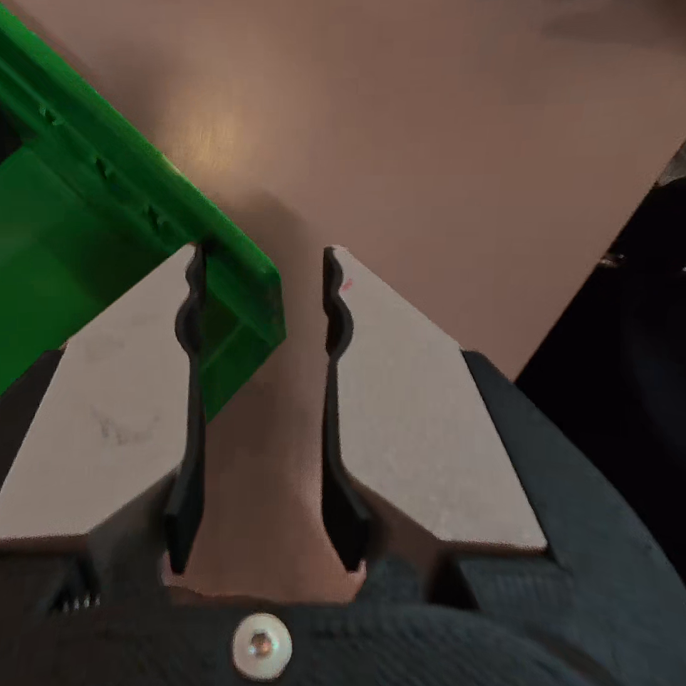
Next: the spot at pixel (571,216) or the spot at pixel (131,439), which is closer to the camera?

Comparing the spot at pixel (571,216) with the spot at pixel (131,439), the nearer to the camera is the spot at pixel (131,439).

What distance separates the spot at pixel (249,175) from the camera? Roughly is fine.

In this image, the depth of the spot at pixel (249,175) is roughly 23 cm.

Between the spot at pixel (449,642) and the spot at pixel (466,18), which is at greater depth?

Between the spot at pixel (466,18) and the spot at pixel (449,642), the one that lies farther from the camera is the spot at pixel (466,18).

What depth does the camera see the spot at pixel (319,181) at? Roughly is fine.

From the lens, the spot at pixel (319,181) is about 24 cm away.

